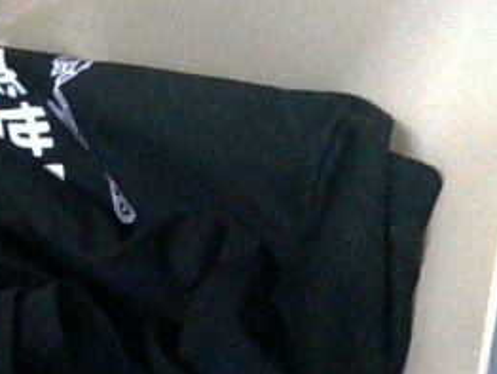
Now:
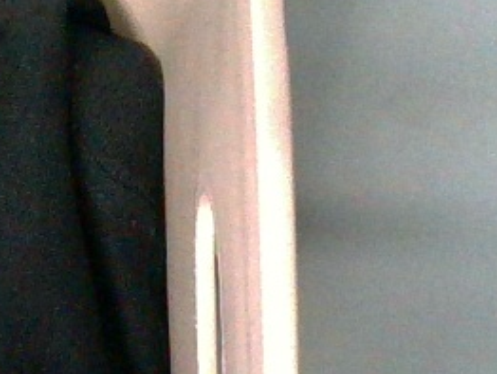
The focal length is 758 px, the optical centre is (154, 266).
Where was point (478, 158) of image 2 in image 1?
out of view
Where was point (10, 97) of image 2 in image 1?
[347, 167]
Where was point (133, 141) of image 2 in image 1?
[416, 208]
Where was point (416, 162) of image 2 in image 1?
out of view
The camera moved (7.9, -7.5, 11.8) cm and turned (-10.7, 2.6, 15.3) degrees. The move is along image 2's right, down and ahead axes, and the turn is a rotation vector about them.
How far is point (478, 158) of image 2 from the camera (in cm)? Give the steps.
Same point in image 1: out of view, so can't triangulate
Estimated depth ~ 30.6 cm
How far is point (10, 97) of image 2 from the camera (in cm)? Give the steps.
Same point in image 1: (347, 167)
Lens distortion: small
Corrected for the turn = (347, 167) rotated by (10.7, -2.6, -15.3) degrees = (266, -25)
Disparity in x = 266 - 10 = 256 px
Pixels from centre = 266 - 154 = 112 px
Depth = (focal length * move right - pixels from centre * move ahead) / disparity = (758 * 7.9 - 112 * 11.8) / 256 = (5988.2 - 1321.6) / 256 = 4666.6 / 256 = 18.2 cm
